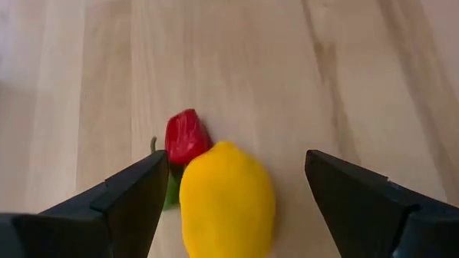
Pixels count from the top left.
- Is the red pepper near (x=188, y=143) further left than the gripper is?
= Yep.
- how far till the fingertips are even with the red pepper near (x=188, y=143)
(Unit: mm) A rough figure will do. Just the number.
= 39
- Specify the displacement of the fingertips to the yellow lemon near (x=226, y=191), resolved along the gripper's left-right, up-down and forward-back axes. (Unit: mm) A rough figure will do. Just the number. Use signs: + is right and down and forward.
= (-5, 14, 1)
